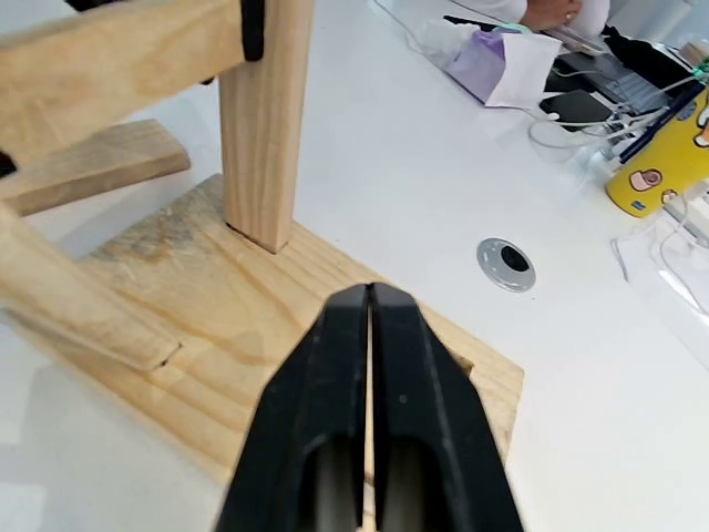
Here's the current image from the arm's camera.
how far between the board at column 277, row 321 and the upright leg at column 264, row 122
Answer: Roughly 10.2 cm.
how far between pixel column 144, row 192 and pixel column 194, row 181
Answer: Roughly 3.2 cm.
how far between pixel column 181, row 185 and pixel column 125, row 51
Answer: Roughly 14.4 cm.
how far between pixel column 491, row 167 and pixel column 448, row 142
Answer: Roughly 5.8 cm.
